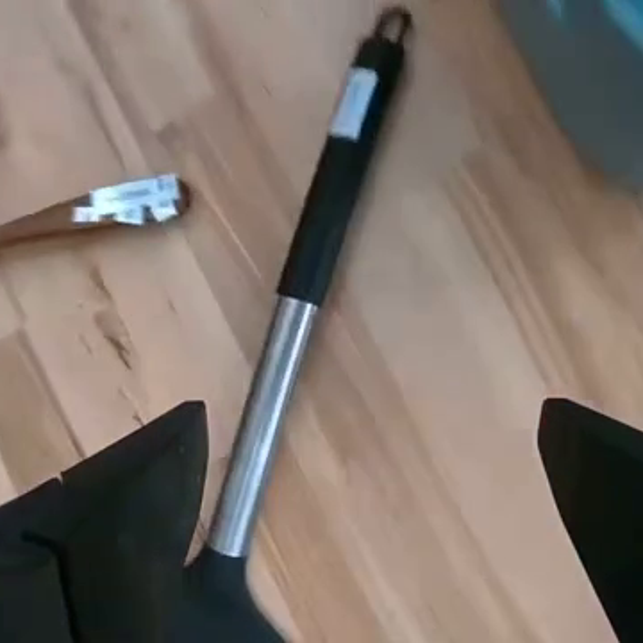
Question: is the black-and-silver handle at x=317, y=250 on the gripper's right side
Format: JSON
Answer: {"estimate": false}

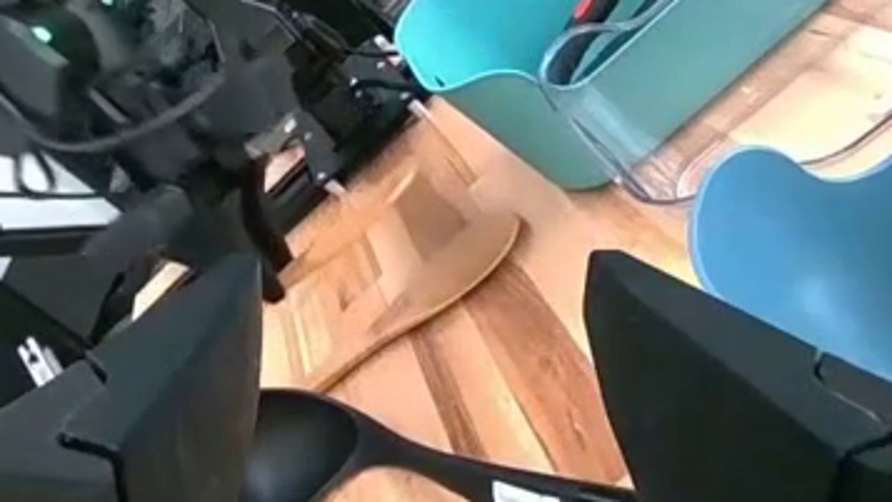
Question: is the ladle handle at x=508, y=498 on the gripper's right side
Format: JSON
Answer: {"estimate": true}

